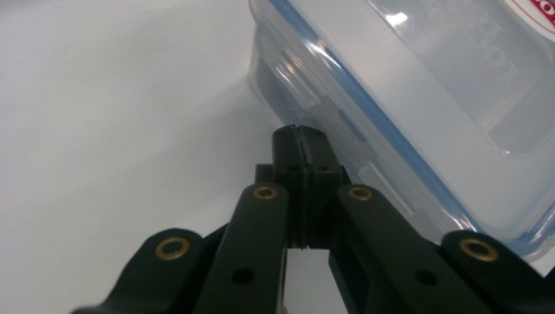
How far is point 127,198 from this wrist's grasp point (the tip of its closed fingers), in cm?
8.1

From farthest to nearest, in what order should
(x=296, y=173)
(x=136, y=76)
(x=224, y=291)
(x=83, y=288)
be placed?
(x=136, y=76)
(x=83, y=288)
(x=296, y=173)
(x=224, y=291)

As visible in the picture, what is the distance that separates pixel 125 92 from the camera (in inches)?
5.57

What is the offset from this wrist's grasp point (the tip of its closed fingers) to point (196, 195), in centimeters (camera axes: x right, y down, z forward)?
(-4.4, 2.3, 2.9)

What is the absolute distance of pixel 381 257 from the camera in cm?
5.7

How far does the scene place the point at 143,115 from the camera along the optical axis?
14.1 centimetres

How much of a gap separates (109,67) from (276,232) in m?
0.13

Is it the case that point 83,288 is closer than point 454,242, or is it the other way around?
point 454,242

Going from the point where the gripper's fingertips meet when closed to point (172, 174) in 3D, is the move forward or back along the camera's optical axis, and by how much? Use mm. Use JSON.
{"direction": "forward", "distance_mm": 29}

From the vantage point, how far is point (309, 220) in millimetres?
89

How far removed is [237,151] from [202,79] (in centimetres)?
4.4

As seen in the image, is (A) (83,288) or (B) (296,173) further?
(A) (83,288)

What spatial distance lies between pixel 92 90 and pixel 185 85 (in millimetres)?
44

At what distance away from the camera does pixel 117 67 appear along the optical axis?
0.470 ft

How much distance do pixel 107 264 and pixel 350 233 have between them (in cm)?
11.0

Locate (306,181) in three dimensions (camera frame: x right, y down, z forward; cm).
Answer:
(0.9, 0.7, 8.7)

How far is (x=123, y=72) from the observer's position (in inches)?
5.65

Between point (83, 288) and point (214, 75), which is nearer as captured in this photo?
point (83, 288)

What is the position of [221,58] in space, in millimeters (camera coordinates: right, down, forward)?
(-31, -55, 156)

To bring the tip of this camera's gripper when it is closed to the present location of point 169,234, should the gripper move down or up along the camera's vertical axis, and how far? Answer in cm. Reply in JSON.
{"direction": "down", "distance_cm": 2.3}

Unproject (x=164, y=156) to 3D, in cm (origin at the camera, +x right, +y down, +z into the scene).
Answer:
(-5.5, 0.0, 13.8)

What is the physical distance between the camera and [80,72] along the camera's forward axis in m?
0.14

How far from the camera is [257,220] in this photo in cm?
6.9

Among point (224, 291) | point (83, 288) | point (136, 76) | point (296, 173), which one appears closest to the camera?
point (224, 291)

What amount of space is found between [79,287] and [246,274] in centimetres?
10.6

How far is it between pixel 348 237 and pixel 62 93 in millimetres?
147

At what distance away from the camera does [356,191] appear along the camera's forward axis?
0.268 ft
